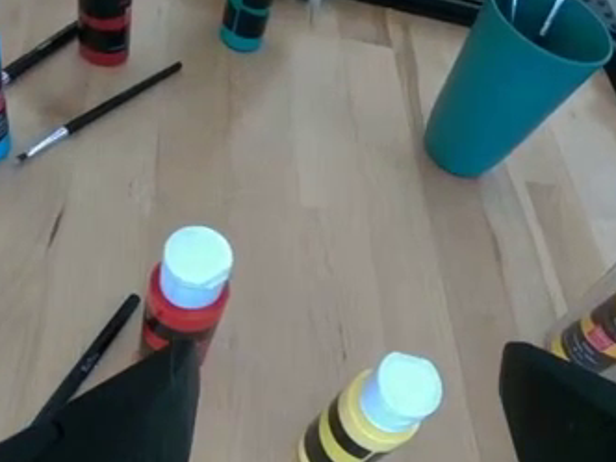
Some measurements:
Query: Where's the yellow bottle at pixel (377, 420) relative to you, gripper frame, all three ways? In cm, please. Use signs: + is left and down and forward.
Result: (-2.0, +8.4, +10.4)
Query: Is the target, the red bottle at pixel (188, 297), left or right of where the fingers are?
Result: left
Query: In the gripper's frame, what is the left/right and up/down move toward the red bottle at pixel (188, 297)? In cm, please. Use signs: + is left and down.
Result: (+5.5, +4.0)
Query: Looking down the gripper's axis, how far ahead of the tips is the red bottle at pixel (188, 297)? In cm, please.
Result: 12.1
